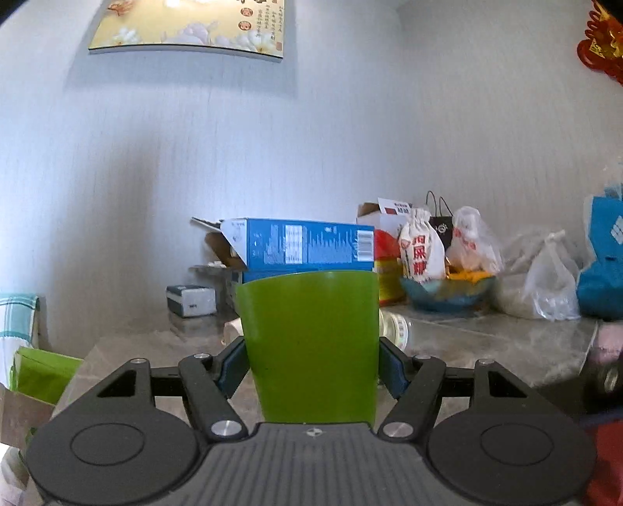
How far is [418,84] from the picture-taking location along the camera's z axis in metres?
1.051

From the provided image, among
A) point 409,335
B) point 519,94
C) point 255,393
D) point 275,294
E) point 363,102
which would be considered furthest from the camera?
point 363,102

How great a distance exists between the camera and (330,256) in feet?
2.000

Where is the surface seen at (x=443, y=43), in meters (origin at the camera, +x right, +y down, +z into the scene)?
(0.590, -1.032, 0.878)

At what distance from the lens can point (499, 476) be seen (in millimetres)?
37

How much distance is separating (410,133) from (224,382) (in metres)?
1.244

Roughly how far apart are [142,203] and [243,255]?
36.9 cm

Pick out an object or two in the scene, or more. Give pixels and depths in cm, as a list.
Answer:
- blue bowl (447, 292): 54.2 cm
- green plastic cup (309, 346): 11.1 cm

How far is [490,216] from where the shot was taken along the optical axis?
2.876 ft

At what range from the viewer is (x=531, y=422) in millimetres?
49

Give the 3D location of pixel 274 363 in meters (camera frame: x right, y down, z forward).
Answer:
(-0.015, 0.036, 0.115)

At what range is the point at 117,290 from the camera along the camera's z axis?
628mm

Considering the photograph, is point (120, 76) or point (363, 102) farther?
point (363, 102)

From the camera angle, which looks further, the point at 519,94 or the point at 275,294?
the point at 519,94

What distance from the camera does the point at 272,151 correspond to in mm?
806

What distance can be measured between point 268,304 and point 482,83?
1.214 metres

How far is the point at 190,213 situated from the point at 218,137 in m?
0.236

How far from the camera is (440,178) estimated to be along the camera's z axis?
104.6cm
